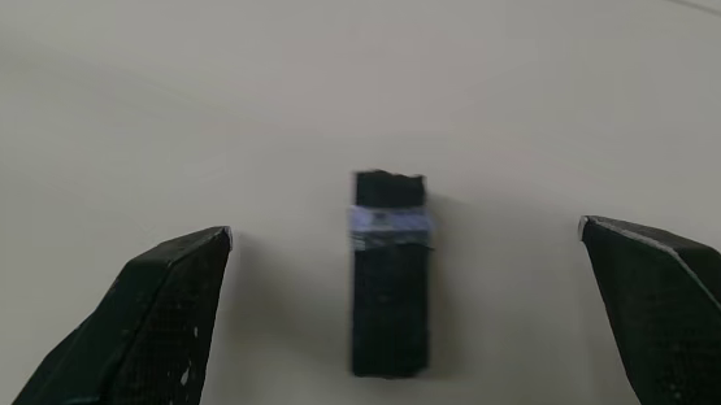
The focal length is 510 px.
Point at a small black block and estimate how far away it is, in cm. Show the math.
Location: (390, 274)
Edge pixels: (390, 173), (390, 378)
Apparent size = 378 - 173 = 205 px
Real size ≈ 3.7 cm
Distance from the camera = focal length * real size / apparent size = 510 * 3.7 / 205 = 9.2 cm
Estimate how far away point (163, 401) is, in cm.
6.9
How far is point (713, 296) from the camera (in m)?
0.065
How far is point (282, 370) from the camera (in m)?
0.096
